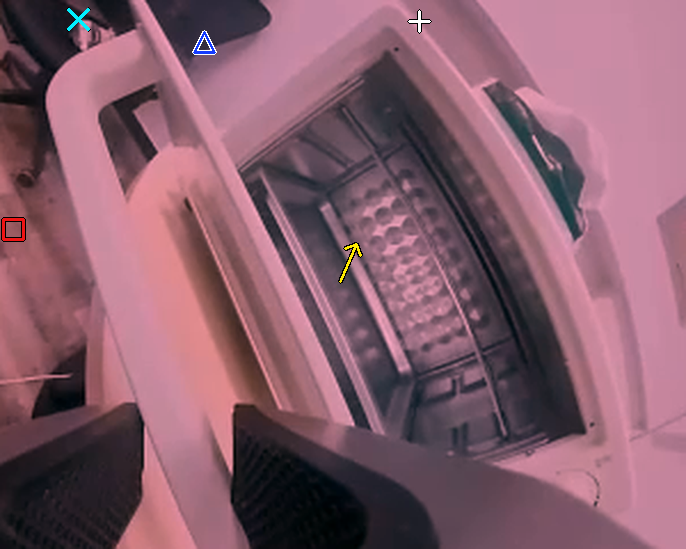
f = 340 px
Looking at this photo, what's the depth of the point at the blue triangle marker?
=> 104.4 centimetres
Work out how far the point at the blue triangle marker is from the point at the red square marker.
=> 96.5 centimetres
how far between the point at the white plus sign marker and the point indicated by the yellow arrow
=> 107.0 centimetres
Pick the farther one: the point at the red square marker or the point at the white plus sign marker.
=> the point at the white plus sign marker
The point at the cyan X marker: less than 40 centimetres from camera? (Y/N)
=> N
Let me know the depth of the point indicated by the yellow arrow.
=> 49.2 centimetres
